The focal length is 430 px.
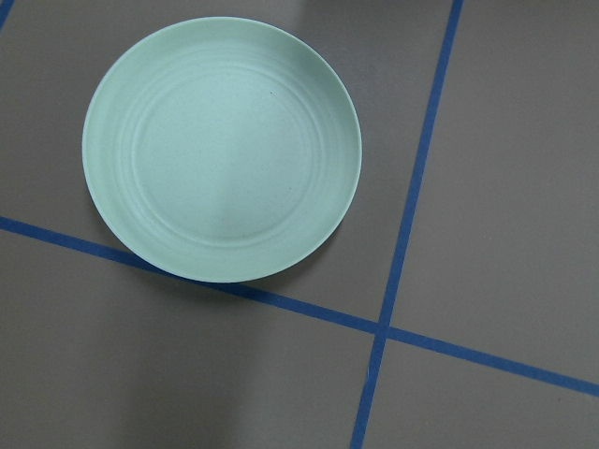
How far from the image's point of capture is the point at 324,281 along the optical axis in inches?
14.75

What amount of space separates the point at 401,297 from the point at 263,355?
13.0 centimetres

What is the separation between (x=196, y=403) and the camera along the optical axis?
352mm

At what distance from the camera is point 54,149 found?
0.378 metres

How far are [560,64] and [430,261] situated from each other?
0.812ft

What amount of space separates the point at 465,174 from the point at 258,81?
8.28 inches

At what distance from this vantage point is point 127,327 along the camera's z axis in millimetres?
358

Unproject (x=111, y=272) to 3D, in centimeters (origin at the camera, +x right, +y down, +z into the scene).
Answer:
(-15.8, 4.2, 36.4)

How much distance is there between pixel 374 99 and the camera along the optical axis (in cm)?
40.9

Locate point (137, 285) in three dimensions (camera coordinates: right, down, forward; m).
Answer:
(-0.137, 0.053, 0.364)

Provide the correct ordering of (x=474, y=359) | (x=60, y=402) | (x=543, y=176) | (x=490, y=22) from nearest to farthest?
(x=60, y=402) < (x=474, y=359) < (x=543, y=176) < (x=490, y=22)

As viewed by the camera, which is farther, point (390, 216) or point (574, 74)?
point (574, 74)

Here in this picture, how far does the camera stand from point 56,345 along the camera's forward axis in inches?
13.85

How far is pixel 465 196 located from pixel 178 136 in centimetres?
26.6

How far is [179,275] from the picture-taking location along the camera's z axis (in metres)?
0.347

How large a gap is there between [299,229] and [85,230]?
0.182 metres

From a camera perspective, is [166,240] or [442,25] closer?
[166,240]

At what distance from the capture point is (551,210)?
0.405m

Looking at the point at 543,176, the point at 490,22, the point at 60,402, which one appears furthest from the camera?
the point at 490,22

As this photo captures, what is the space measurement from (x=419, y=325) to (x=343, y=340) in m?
0.068

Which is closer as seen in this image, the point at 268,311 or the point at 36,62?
the point at 268,311

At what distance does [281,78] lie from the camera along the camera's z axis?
39.6 cm

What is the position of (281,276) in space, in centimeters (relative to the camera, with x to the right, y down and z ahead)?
(-1.6, 4.6, 37.2)
